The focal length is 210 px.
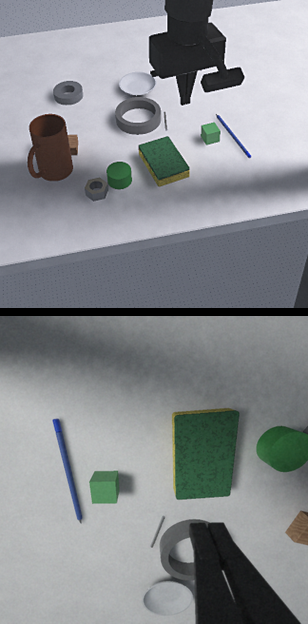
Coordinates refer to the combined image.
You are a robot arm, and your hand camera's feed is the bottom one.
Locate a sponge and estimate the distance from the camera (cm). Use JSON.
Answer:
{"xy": [203, 452], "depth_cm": 23.1}

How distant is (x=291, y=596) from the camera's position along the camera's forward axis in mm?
383

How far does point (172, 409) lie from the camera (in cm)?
23.6

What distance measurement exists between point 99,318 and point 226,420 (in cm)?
16.0

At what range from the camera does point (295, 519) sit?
30.7 centimetres

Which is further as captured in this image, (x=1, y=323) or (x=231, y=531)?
(x=231, y=531)

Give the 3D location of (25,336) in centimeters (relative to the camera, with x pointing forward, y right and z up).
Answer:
(19.8, -12.7, 13.2)

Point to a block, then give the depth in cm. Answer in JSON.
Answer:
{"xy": [104, 486], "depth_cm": 23.8}

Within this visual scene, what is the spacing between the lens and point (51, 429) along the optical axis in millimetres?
237

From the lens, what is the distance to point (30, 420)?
0.759 feet

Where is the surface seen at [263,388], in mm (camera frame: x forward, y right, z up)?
(232, 120, 89)

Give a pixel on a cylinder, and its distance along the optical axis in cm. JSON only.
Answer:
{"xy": [284, 448], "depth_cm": 23.2}

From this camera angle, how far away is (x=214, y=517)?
30.2 cm

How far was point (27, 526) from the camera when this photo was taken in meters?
0.292

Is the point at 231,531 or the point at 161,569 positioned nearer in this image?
the point at 231,531

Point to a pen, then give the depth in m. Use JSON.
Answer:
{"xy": [67, 468], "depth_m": 0.250}

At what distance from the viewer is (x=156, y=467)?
26.4 cm

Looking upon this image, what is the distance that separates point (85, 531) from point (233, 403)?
0.261 metres

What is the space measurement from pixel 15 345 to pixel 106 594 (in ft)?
1.262

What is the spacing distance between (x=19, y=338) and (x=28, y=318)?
0.021m
